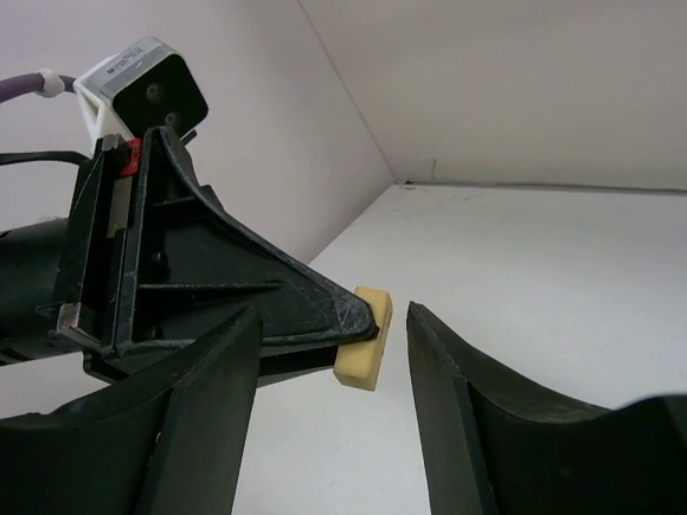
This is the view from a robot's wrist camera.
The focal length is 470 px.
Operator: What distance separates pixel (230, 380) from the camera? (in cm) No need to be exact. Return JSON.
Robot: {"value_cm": 11}
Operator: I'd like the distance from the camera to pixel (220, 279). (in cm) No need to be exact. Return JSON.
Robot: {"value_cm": 17}
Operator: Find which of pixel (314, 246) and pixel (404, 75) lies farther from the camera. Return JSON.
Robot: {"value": "pixel (314, 246)"}
